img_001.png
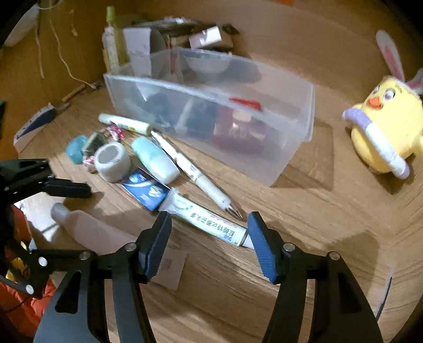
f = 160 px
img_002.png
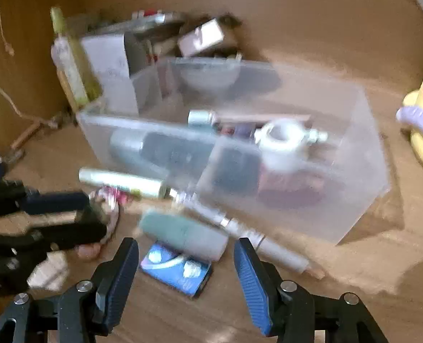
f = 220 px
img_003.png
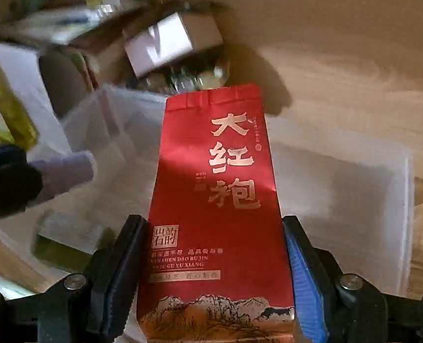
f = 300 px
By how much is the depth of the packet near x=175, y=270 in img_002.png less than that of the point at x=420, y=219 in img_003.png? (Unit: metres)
0.069 meters.
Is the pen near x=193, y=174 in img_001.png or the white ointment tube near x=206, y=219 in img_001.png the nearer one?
The white ointment tube.
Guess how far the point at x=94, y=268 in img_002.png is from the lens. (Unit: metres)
Around 0.152 meters.
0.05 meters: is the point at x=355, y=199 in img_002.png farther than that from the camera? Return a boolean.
True
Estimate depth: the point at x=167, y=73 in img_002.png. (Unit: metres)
Around 0.289 meters.
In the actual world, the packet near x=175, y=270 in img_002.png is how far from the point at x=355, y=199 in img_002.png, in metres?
Around 0.128 meters.
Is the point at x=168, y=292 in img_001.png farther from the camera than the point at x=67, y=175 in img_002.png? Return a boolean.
False
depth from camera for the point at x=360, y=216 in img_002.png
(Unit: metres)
Around 0.120 meters.
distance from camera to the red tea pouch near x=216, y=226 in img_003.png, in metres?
Around 0.114 meters.
